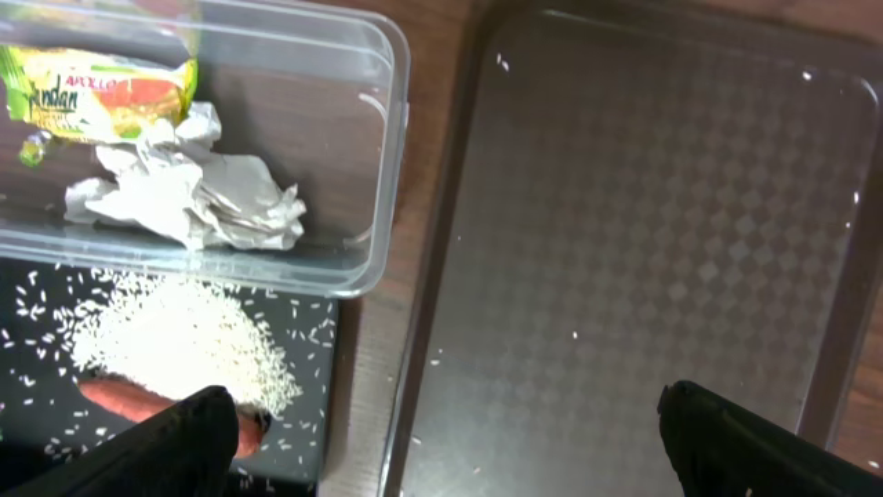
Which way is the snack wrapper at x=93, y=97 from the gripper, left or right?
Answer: Left.
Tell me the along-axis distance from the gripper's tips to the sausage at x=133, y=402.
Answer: 15.9 cm.
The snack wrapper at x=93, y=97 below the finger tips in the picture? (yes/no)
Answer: No.
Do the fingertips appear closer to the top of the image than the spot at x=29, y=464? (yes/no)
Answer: Yes.
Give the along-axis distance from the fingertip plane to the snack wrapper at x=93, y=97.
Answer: 22.1 cm.
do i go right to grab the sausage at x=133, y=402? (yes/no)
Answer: No.
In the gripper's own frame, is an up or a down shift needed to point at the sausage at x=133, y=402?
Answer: Down.
